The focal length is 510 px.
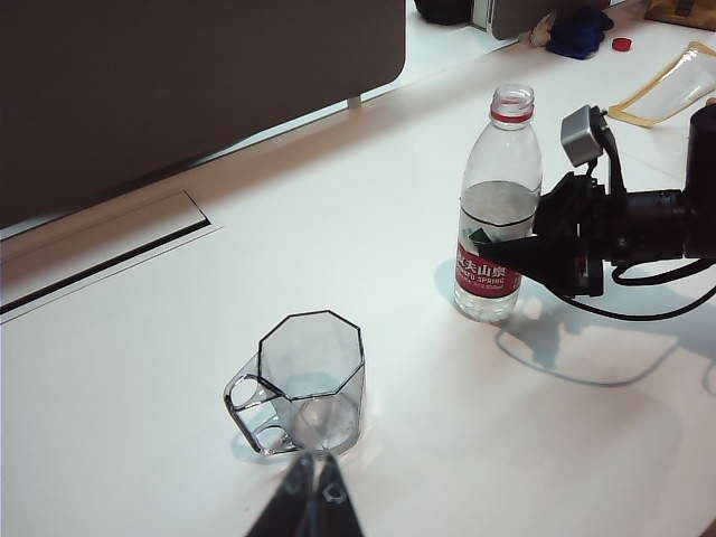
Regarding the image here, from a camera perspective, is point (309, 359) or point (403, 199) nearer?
point (309, 359)

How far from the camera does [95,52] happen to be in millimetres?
568

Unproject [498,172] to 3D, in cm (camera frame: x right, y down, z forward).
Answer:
(10.2, -7.5, 39.5)

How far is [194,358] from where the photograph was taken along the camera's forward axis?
503 mm

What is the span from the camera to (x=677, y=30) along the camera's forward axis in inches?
39.48

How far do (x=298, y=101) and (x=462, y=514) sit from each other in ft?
2.00

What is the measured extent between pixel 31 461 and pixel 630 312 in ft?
1.86

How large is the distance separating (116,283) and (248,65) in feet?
1.09

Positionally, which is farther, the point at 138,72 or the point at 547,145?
the point at 547,145

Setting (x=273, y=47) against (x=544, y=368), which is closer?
(x=544, y=368)

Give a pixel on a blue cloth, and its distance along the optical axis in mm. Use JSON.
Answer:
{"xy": [581, 31], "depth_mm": 948}

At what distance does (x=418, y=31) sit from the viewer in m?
1.08

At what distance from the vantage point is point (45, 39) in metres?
0.53

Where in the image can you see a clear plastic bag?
[671, 84]

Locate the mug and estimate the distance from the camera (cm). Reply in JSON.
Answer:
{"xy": [311, 370], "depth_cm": 44.3}

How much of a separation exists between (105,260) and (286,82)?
1.143 ft

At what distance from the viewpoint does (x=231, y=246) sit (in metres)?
0.62

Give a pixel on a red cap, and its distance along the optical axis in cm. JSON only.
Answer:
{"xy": [621, 43], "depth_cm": 95.9}

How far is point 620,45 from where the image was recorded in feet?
3.14

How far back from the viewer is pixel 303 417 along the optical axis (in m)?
0.37

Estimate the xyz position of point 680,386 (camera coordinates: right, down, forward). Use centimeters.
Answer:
(27.5, 10.2, 44.7)
